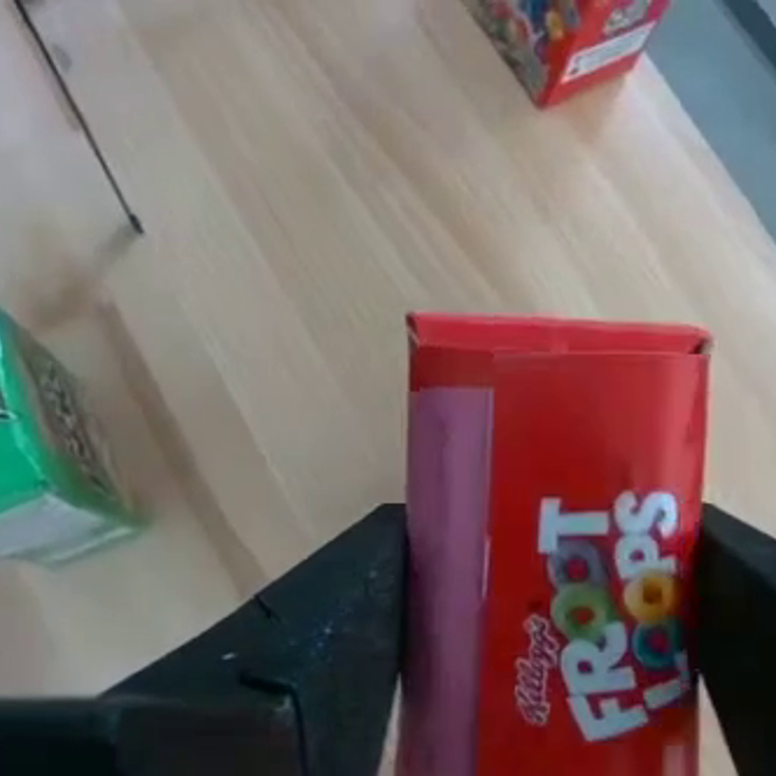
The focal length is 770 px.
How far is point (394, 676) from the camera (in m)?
0.10
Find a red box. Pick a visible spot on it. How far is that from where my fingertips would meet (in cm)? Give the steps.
Where the fingertips would meet: at (569, 538), depth ≈ 10.9 cm
Red box: at (558, 404), depth ≈ 9.2 cm
Ahead = object depth - fingertip depth = 9.2 - 10.9 = -1.7 cm
Right of the fingertips ≈ -0.3 cm
Down from the fingertips ≈ -1.9 cm
Distance = sqrt(ahead^2 + right^2 + down^2) = sqrt((-1.7)^2 + (-0.3)^2 + (-1.9)^2) = 2.6 cm
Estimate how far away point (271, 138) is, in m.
0.26
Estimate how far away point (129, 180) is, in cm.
24.3
